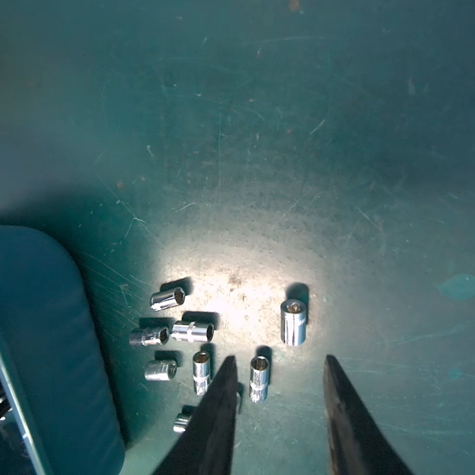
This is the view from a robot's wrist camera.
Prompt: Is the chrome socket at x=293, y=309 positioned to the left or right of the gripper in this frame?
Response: Aligning the TCP with the chrome socket at x=293, y=309 requires a shift to the right.

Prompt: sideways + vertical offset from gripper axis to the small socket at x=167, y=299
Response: The sideways and vertical offset from the gripper's axis to the small socket at x=167, y=299 is 7.1cm left and 2.9cm down.

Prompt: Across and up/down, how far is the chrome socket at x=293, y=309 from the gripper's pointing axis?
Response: Aligning the claw with the chrome socket at x=293, y=309 in the gripper's own frame takes 1.2cm right and 2.5cm down.

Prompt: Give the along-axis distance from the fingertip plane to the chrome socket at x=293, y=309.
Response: Counting only the direction the gripper points, the chrome socket at x=293, y=309 is ahead of the jaw tips by 6.3cm.

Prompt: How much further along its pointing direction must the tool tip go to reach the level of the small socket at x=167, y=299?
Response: Measured along the approach axis, the fingertips are short of the small socket at x=167, y=299 by 7.5cm.

